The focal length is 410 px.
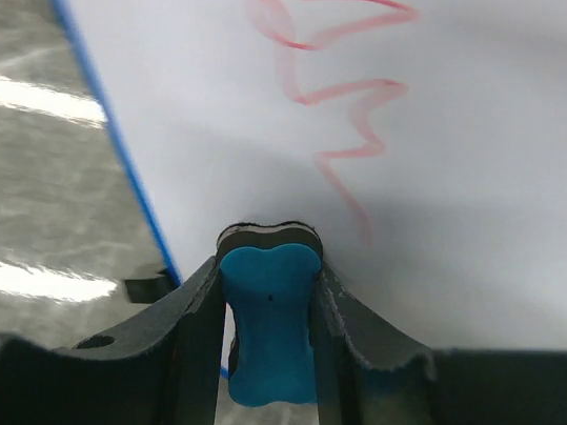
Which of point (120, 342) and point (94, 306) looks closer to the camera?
point (120, 342)

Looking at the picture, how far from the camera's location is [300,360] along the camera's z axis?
145 millimetres

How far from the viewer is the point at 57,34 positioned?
0.205 m

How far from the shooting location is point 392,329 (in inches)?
3.39

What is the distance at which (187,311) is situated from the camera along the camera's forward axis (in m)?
0.094

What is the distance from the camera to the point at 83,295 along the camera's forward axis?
0.703 feet

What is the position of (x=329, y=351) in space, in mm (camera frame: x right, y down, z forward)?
(9, 28, 82)

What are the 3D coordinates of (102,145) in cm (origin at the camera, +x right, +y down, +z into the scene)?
(-9.3, -3.4, 21.2)

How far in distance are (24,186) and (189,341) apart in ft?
0.540

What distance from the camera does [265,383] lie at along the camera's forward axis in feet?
0.484

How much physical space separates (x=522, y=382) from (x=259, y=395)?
13.1cm

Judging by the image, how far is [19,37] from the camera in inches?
7.93

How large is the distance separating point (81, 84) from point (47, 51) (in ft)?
0.071

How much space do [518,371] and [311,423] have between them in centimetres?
24.3

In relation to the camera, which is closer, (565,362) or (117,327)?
(565,362)

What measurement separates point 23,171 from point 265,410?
0.607 feet

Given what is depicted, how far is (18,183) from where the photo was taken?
20.5 cm

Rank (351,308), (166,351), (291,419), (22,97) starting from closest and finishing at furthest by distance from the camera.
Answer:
(166,351) → (351,308) → (22,97) → (291,419)

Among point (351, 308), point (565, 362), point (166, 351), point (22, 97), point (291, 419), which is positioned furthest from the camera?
point (291, 419)

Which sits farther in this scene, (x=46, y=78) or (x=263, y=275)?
(x=46, y=78)

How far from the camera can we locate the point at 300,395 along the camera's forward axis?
0.488 feet

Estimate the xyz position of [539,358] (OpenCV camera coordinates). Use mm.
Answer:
(21, 12, 34)

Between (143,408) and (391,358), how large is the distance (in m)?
0.040
